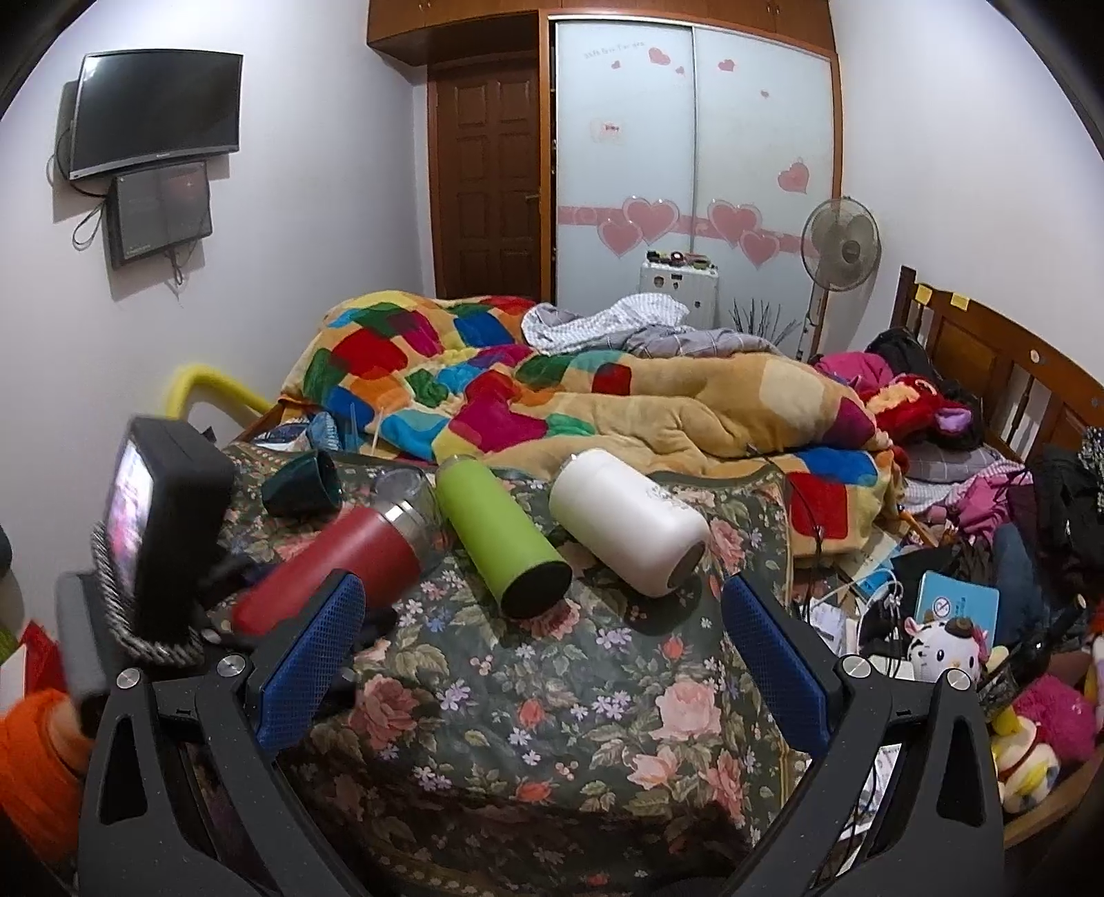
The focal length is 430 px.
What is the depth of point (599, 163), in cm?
176.8
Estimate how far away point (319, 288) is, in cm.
177.2
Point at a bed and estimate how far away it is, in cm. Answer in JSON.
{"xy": [621, 417], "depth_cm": 75.7}
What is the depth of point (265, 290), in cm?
141.2
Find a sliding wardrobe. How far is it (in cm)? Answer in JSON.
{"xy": [689, 152], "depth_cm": 162.6}
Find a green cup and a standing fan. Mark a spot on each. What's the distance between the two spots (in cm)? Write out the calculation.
Green cup: at (499, 535), depth ~ 34.7 cm
Standing fan: at (841, 246), depth ~ 125.6 cm
Difference in the image plane ~ 156.6 cm
Depth difference = 125.6 - 34.7 = 90.9 cm
Straight-line distance = sqrt(difference in the image plane**2 + depth difference**2) = sqrt(156.6**2 + 90.9**2) = 181.1 cm
